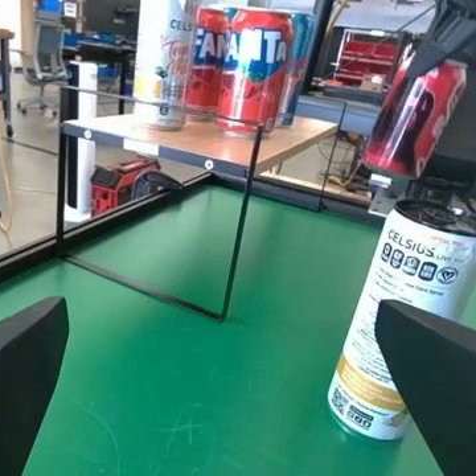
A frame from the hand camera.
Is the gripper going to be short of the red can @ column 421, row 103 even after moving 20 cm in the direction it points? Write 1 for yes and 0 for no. 1
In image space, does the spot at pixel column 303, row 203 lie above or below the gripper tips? Above.
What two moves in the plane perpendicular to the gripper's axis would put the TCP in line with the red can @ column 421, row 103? 22.3 cm right; 4.1 cm up.
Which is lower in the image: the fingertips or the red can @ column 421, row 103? The fingertips.
